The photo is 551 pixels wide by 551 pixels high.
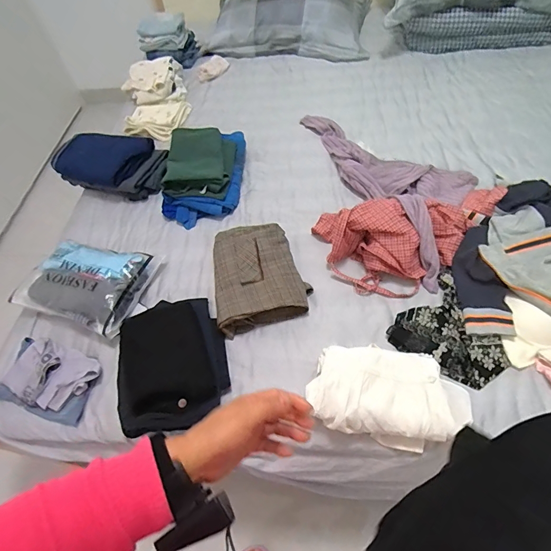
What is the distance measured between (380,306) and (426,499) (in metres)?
0.530

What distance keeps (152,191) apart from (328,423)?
89.9 cm

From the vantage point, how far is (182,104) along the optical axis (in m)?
1.478

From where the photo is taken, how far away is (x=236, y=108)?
146.6cm

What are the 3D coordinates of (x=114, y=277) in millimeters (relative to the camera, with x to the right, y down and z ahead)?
(-401, 6, 916)

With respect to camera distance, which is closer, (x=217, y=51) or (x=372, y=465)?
(x=372, y=465)

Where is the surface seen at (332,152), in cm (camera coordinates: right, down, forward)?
(18.6, -39.8, 119.6)

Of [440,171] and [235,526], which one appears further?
[235,526]

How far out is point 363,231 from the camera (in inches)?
36.11

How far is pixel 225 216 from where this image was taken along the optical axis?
43.39 inches

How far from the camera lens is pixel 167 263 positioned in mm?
1003

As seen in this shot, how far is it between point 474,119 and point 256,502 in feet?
6.127

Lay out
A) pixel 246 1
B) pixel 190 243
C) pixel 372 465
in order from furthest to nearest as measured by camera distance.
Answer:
pixel 246 1 > pixel 190 243 > pixel 372 465

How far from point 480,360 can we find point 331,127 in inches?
35.26

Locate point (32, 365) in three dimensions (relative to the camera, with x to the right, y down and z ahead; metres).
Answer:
(-0.556, 0.206, 0.845)

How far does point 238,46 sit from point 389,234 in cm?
128.5

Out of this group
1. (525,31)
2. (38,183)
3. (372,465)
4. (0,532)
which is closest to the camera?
(0,532)

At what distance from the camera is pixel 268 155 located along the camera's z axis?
1.276 m

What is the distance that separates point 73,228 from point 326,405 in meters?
0.954

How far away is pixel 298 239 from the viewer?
102.5 centimetres

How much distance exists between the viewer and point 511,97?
132.0cm

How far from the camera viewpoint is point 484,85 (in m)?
1.389

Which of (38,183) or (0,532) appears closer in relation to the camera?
(0,532)
